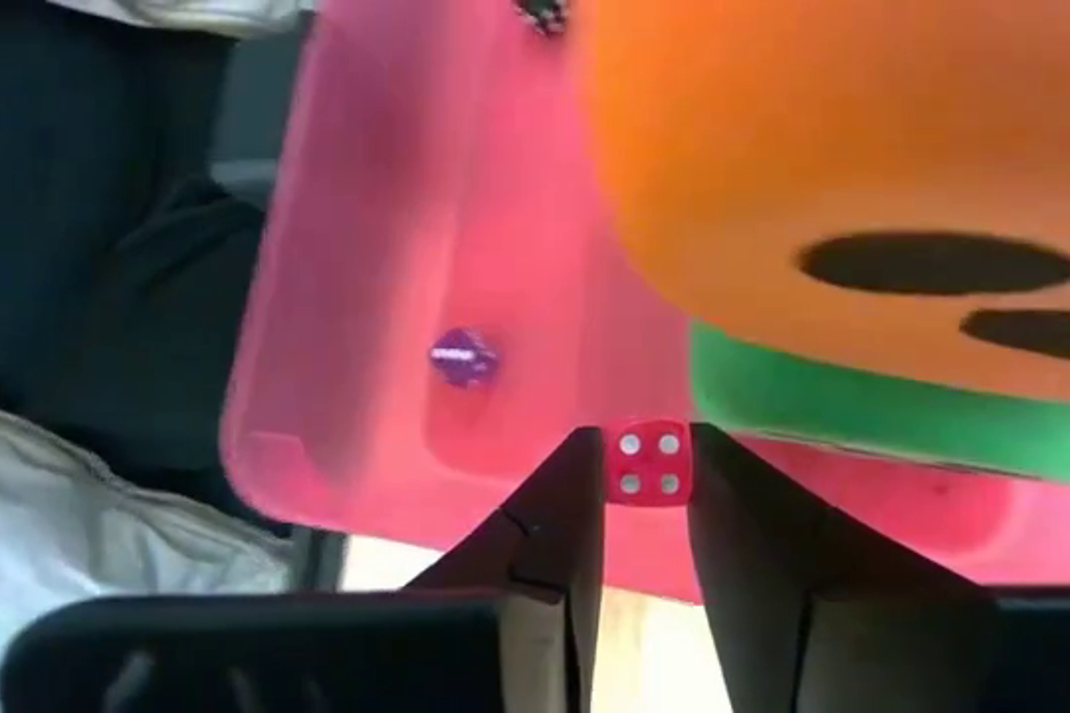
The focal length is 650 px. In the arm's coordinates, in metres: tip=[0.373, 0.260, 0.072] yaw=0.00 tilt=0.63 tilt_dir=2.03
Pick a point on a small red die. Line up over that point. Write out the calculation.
Small red die: at (648, 466)
Where the gripper would land: (656, 463)
Offset right in the picture ≈ 0.001 m
Offset up in the picture ≈ 0.000 m
Picture right, in the arm's axes = (cos(yaw), sin(yaw)) = (cos(0.00), sin(0.00)) = (1.000, 0.000)
Picture up, in the arm's axes = (-sin(yaw), cos(yaw)) = (0.000, 1.000)
Move = offset right * picture right + offset up * picture up = 0.001 * (1.000, 0.000) + 0.000 * (0.000, 1.000) = (0.001, 0.000) m
Target = tip + move = (0.373, 0.260) + (0.001, 0.000) = (0.374, 0.260) m
Distance to move = sqrt(0.001^2 + 0.000^2) = 0.001 m
Lined up already (within 0.02 m)? 0.001 < 0.02, so yes
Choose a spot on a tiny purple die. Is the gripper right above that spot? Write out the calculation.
Tiny purple die: at (462, 357)
Where the gripper would land: (656, 463)
Offset right in the picture ≈ -0.073 m
Offset up in the picture ≈ 0.035 m
Picture right, in the arm's axes = (cos(yaw), sin(yaw)) = (cos(0.00), sin(0.00)) = (1.000, 0.000)
Picture up, in the arm's axes = (-sin(yaw), cos(yaw)) = (0.000, 1.000)
Move = offset right * picture right + offset up * picture up = -0.073 * (1.000, 0.000) + 0.035 * (0.000, 1.000) = (-0.073, 0.035) m
Target = tip + move = (0.373, 0.260) + (-0.073, 0.035) = (0.300, 0.295) m
Distance to move = sqrt((-0.073)^2 + 0.035^2) = 0.081 m
Lined up (within 0.02 m)? 0.081 >= 0.02, so no
